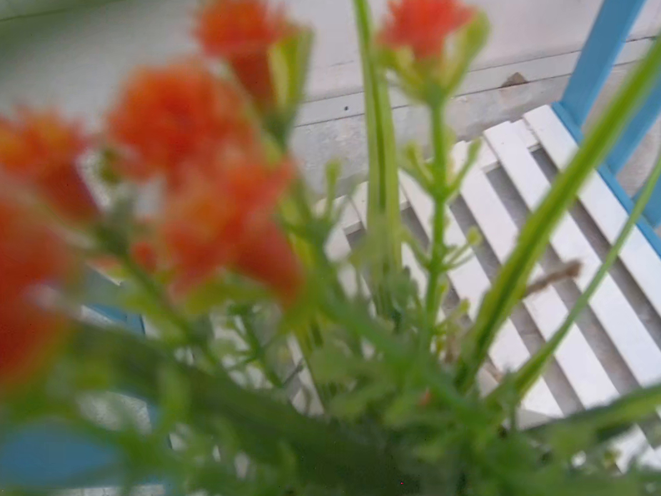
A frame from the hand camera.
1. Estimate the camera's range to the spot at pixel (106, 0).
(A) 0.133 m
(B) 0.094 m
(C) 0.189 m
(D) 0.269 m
(D) 0.269 m
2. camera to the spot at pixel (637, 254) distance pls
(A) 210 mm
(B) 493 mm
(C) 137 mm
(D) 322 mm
(A) 210 mm
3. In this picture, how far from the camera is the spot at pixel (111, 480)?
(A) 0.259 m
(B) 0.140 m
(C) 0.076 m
(C) 0.076 m
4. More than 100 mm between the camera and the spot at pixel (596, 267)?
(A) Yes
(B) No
(A) Yes
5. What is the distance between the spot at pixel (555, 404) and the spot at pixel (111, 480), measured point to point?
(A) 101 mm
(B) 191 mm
(B) 191 mm
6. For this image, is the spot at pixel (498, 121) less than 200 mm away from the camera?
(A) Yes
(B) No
(B) No
